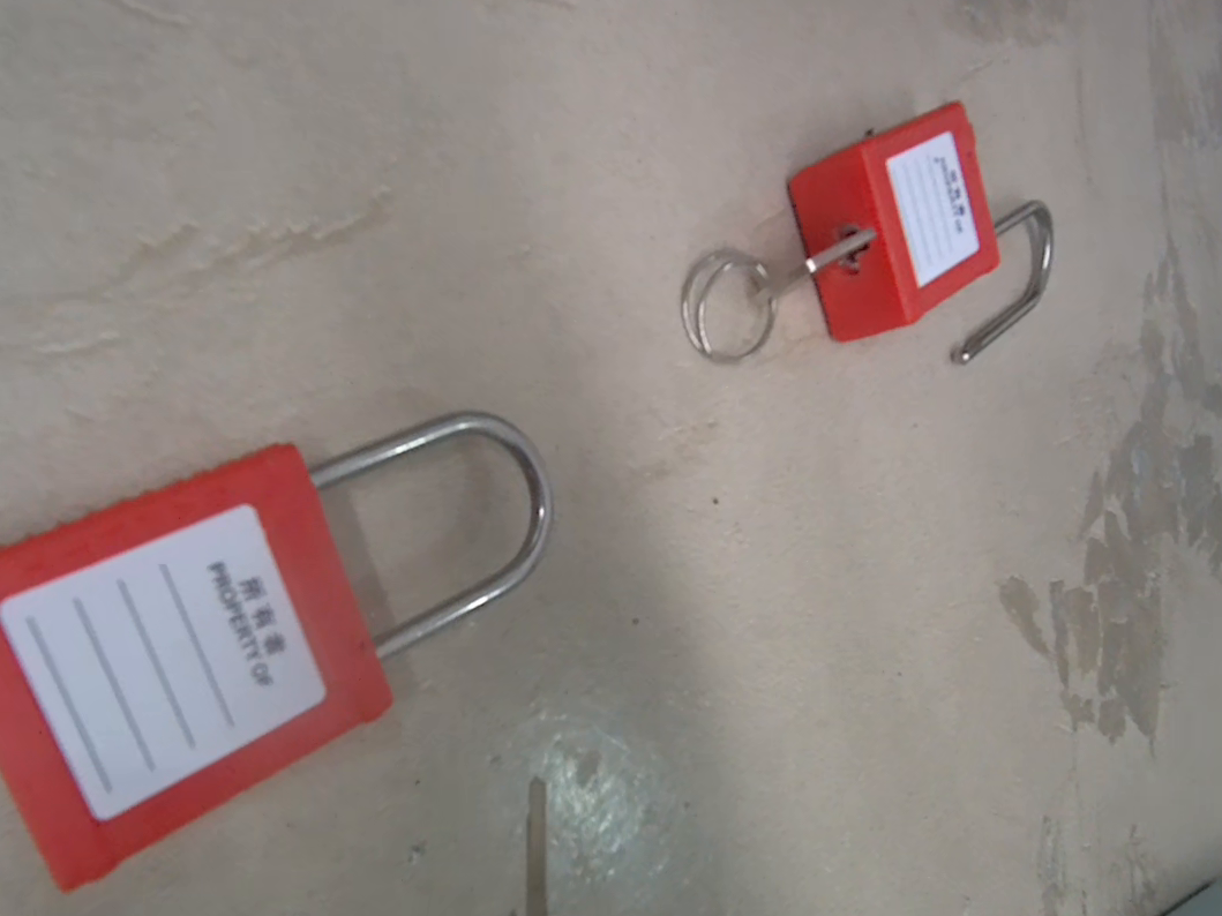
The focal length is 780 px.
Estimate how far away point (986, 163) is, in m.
0.227
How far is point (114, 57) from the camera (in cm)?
11.1
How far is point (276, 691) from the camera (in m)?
0.103
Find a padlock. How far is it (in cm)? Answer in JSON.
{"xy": [160, 653], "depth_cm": 9.5}
